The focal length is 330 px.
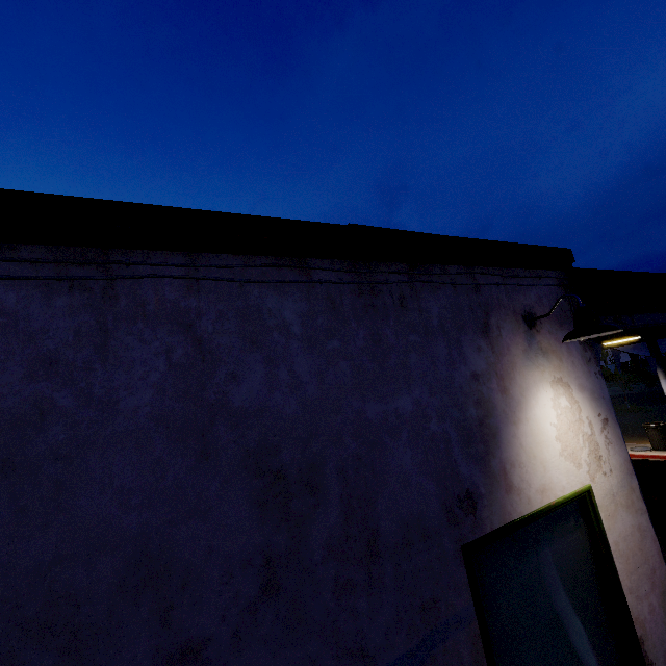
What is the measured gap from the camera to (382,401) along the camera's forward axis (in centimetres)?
247

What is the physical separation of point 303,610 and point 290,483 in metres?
0.68

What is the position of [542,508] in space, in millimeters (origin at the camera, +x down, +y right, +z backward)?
(1505, 1799, -2857)

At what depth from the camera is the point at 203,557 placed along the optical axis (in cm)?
175

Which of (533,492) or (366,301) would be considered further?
(533,492)

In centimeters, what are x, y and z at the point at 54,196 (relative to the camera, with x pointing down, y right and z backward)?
(-74, -152, -181)

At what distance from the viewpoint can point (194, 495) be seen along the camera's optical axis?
1.81 metres

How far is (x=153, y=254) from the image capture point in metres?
2.04

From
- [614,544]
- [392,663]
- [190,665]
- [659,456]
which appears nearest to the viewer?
[190,665]

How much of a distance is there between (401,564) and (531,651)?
142cm

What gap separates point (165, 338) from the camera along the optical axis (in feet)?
6.39

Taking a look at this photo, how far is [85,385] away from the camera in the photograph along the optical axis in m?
1.73

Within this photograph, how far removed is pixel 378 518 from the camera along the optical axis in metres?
2.22

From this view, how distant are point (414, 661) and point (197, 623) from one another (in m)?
1.40

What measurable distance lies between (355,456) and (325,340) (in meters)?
0.82

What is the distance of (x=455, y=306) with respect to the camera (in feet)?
10.1

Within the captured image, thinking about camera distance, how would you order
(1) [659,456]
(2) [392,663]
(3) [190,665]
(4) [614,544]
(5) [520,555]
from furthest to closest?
(1) [659,456]
(4) [614,544]
(5) [520,555]
(2) [392,663]
(3) [190,665]

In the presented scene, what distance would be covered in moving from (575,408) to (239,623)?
3.54 meters

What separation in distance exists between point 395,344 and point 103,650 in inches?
92.4

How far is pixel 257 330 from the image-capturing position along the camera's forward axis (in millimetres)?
2199

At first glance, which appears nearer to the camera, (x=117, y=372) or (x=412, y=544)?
(x=117, y=372)

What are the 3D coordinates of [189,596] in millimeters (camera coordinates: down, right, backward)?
(1336, -725, -1687)

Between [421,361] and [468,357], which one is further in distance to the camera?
[468,357]
